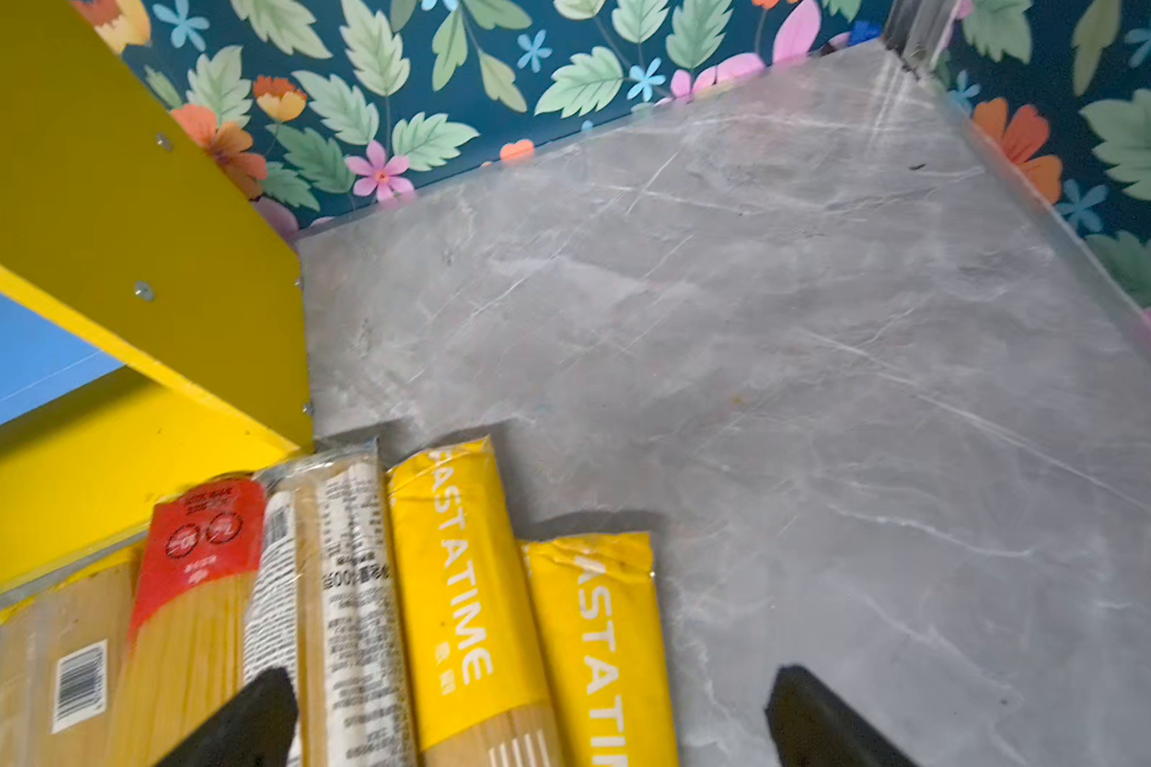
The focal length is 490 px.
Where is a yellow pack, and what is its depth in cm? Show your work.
Pixel: (591, 574)
Opposite edges: (556, 708), (668, 693)
Size in pixels = sqrt((668 - 556)**2 + (708 - 693)**2) = 113 px
Real size ~ 5.1 cm
Distance = focal length * real size / size in pixels = 490 * 5.1 / 113 = 22.1 cm
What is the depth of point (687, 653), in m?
0.245
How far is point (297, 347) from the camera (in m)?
0.393
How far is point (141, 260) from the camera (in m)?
0.257
